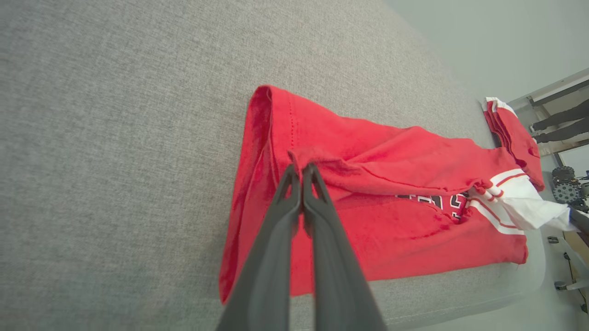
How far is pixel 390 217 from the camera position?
19.9 centimetres

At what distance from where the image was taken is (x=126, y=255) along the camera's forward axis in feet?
0.35

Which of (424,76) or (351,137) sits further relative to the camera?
(424,76)

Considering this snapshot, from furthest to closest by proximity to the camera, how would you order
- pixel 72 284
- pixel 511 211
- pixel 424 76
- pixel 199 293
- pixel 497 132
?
pixel 497 132 → pixel 424 76 → pixel 511 211 → pixel 199 293 → pixel 72 284

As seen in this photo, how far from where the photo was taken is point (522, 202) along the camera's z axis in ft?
0.84

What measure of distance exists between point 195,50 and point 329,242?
0.14m

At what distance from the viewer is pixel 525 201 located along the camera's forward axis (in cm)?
25.5

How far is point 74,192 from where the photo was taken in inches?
4.00

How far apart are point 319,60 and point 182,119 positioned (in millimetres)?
133

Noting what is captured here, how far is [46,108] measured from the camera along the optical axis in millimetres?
101

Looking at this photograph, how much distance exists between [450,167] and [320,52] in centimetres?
18.0

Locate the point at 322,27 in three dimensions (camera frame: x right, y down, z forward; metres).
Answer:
(0.028, -0.132, 0.222)

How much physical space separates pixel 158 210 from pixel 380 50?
283 mm

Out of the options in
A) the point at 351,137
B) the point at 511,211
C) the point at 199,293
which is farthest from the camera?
the point at 511,211

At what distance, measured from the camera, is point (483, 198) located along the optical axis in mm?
263

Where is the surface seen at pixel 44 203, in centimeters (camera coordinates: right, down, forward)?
(-11.3, 2.0, 9.5)

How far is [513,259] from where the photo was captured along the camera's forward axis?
0.980 feet

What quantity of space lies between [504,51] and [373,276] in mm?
1006

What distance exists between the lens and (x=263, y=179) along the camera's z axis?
14.1 centimetres

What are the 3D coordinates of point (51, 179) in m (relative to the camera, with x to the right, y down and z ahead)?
(-0.112, 0.009, 0.098)

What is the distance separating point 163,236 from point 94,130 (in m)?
0.06

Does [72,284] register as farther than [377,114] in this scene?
No

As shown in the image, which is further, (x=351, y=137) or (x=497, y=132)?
(x=497, y=132)
